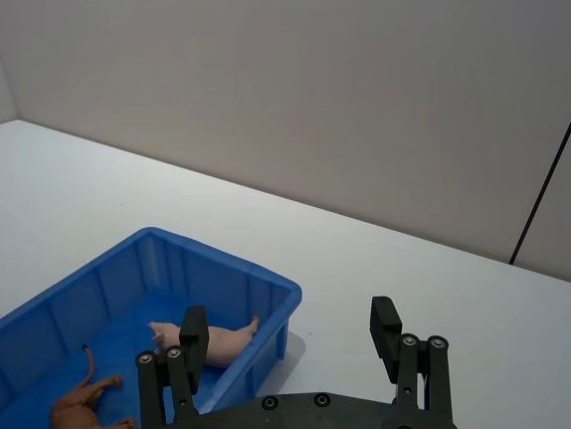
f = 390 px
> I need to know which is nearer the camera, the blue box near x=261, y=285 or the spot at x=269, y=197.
The blue box near x=261, y=285, it seems.
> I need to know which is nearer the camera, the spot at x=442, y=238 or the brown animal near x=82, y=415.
The brown animal near x=82, y=415, it seems.
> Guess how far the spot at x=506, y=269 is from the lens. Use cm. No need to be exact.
About 47 cm.
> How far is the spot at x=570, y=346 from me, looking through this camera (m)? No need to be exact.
Maybe 0.37 m.
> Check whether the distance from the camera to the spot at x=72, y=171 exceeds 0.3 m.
yes
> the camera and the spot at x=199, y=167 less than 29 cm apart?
no
